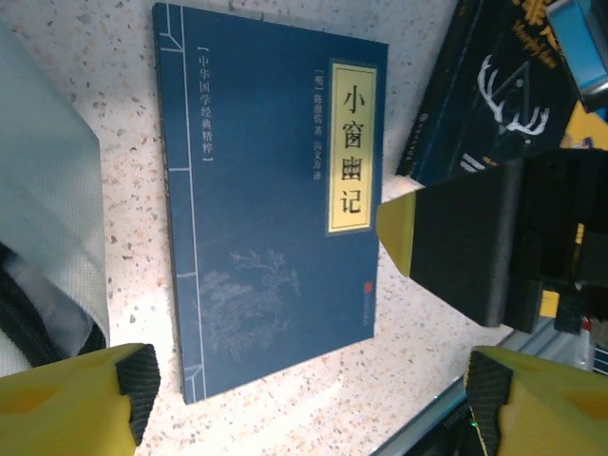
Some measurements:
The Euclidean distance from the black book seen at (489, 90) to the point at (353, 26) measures 4.7 inches.
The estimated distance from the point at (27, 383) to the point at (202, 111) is 4.9 inches.
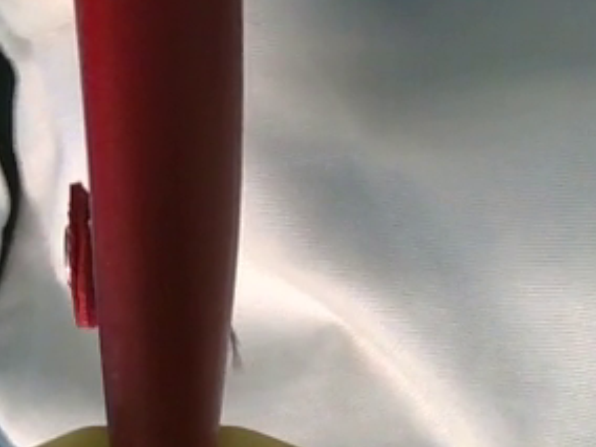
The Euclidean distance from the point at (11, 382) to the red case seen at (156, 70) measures 8.9 inches.
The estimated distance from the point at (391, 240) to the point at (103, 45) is 4.8 inches.
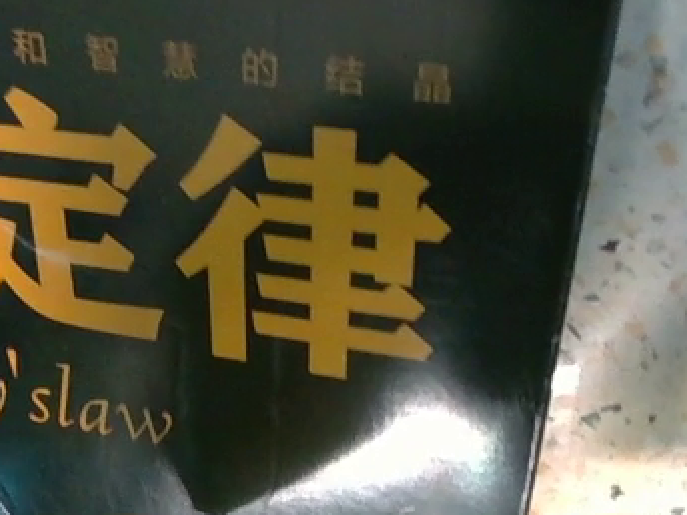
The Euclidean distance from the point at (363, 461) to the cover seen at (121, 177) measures 1.7 inches.
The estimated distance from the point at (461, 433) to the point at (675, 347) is 1.1 inches.
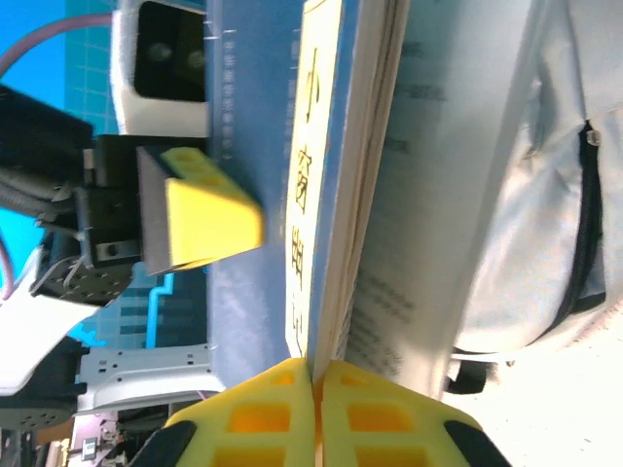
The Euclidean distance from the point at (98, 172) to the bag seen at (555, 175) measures 11.4 inches.
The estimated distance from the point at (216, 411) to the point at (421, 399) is 1.5 inches.
